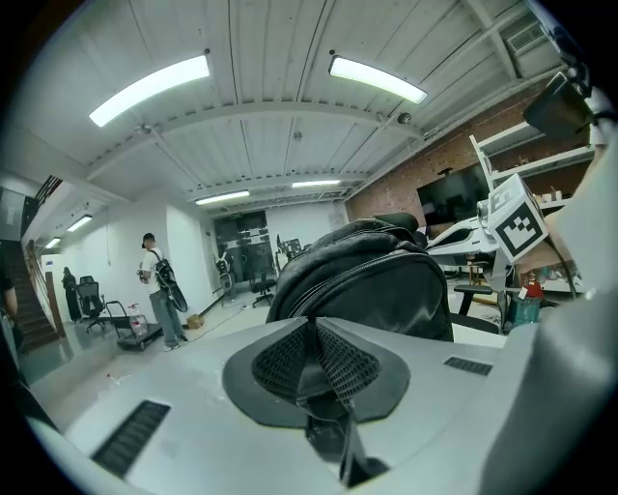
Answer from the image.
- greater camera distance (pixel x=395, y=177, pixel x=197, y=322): Pixel x=395, y=177
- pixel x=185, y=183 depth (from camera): 2.34 m
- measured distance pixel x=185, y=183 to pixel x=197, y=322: 2.75 m
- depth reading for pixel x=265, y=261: 4.35 m
